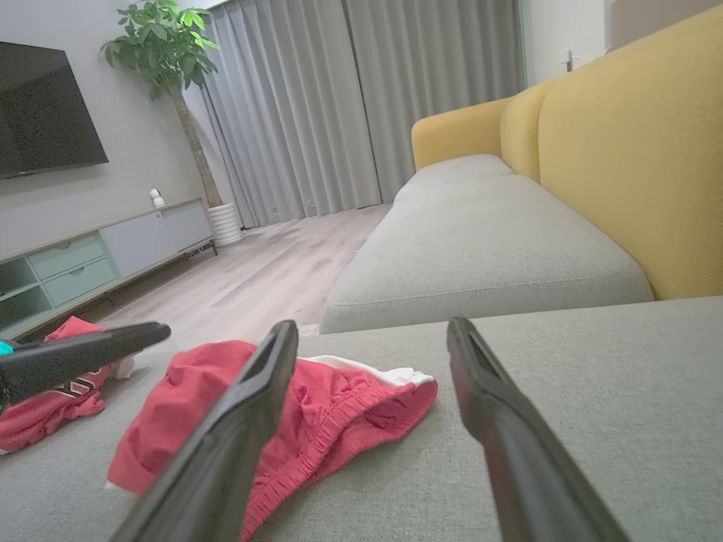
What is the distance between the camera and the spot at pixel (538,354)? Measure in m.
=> 0.33
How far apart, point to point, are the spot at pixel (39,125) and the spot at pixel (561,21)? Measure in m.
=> 3.07
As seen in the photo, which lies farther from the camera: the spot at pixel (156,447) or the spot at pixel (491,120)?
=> spot at pixel (491,120)
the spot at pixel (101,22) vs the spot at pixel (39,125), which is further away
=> spot at pixel (101,22)
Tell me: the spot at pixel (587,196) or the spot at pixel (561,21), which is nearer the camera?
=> spot at pixel (587,196)
